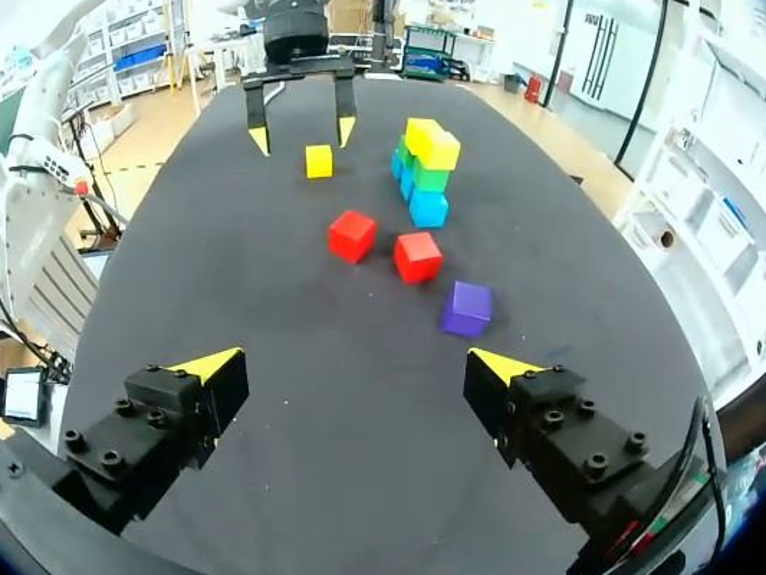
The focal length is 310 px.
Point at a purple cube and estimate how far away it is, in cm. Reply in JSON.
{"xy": [467, 311], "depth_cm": 20.6}
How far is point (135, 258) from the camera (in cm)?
24.6
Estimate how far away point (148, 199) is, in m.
0.314
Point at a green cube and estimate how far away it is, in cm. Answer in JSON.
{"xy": [433, 181], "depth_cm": 29.1}
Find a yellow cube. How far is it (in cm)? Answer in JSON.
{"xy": [318, 153], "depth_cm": 35.1}
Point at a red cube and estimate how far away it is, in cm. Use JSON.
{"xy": [417, 253], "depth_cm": 24.3}
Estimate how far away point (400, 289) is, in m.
0.250
